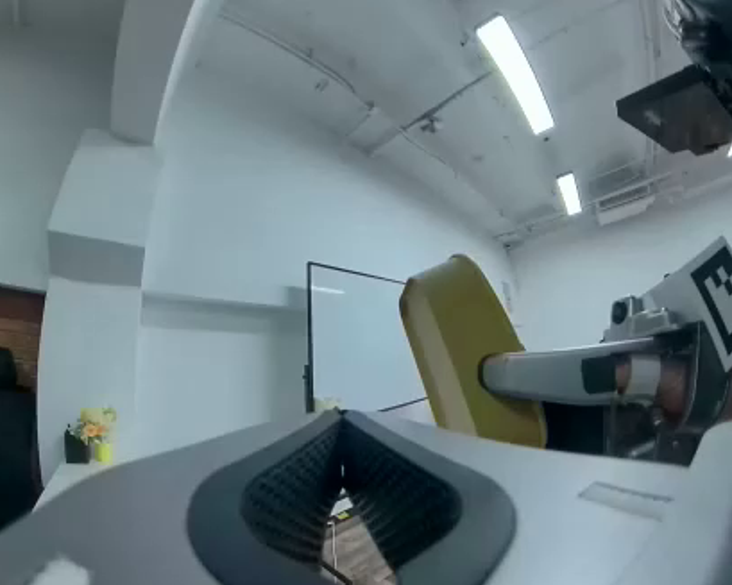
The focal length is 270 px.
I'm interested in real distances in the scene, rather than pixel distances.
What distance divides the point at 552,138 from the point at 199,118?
10.924 ft

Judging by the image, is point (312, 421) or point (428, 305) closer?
point (312, 421)

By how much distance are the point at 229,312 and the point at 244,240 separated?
406 mm

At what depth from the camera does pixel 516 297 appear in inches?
176.67

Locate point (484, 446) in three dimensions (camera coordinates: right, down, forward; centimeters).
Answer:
(3.6, 4.7, 7.4)

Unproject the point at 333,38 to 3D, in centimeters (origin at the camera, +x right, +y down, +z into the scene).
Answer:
(-18.1, -175.8, 142.1)

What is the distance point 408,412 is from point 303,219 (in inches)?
60.17

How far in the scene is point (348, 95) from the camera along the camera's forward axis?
5.799 feet

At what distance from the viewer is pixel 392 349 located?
1803mm

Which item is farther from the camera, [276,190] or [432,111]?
[432,111]

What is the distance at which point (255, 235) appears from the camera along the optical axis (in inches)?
55.44

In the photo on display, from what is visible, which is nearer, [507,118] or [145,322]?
[145,322]

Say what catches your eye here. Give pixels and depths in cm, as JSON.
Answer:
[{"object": "container", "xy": [468, 349], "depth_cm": 17.2}]

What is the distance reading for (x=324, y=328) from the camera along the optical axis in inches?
57.03

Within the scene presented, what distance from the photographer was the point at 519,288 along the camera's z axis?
4.515 m

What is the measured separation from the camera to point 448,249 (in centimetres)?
301.0

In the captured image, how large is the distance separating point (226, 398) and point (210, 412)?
0.113m

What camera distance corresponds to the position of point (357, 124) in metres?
2.034
